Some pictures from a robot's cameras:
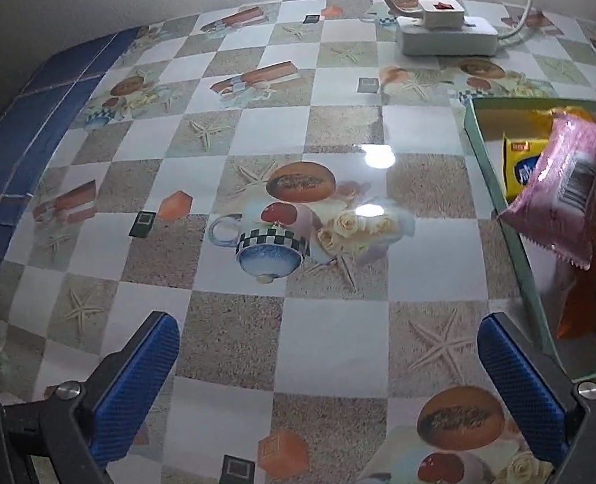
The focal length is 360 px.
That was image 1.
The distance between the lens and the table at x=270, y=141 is 299 millimetres.
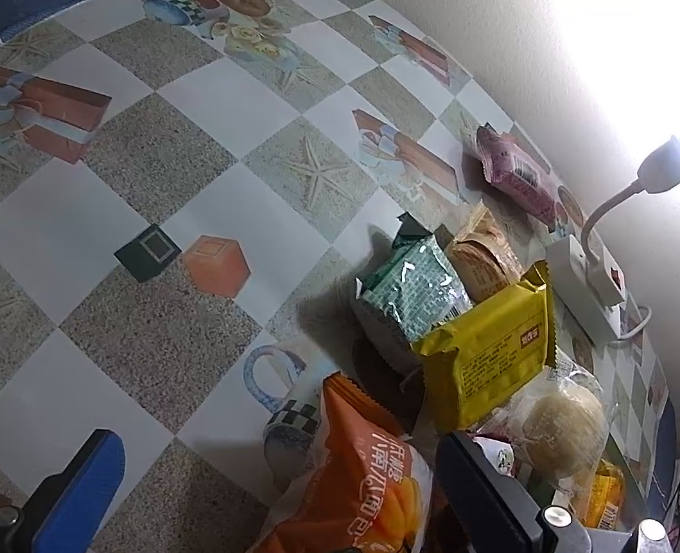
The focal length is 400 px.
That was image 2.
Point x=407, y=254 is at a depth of 198 millimetres.
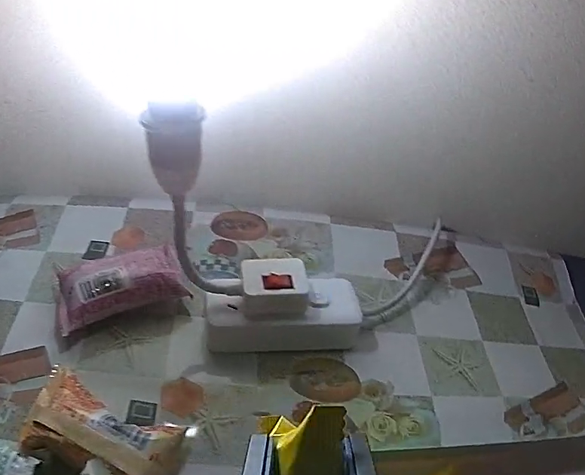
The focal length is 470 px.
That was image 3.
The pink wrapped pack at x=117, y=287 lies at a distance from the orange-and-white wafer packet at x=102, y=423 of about 114 millimetres.
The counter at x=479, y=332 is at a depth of 389 millimetres.
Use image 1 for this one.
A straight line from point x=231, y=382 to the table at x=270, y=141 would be 198 millimetres long.
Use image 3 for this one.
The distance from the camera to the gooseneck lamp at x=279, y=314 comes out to 328 millimetres.
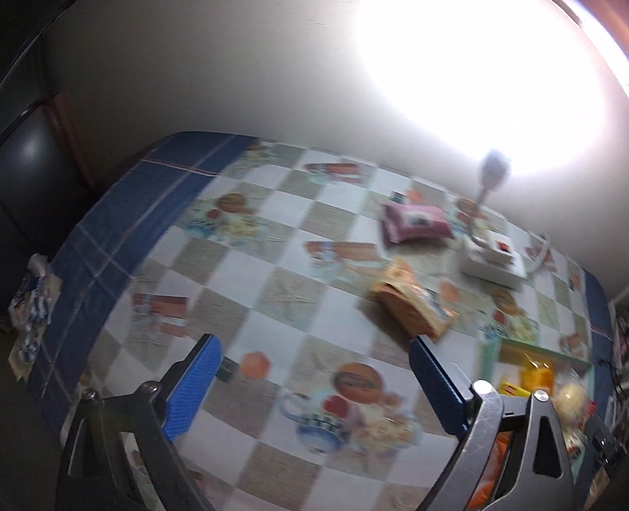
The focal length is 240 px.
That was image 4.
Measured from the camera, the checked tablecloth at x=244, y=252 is 296 millimetres away.
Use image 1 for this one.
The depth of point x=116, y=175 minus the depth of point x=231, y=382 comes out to 105 millimetres.
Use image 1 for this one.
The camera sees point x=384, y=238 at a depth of 236 millimetres.
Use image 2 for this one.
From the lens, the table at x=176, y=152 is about 182 millimetres away.
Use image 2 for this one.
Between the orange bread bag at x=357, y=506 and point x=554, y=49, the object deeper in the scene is point x=554, y=49.
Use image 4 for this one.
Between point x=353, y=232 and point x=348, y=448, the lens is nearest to point x=348, y=448.
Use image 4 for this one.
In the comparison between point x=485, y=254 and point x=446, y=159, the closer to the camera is point x=485, y=254.
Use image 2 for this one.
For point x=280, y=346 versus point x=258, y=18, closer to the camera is point x=280, y=346.
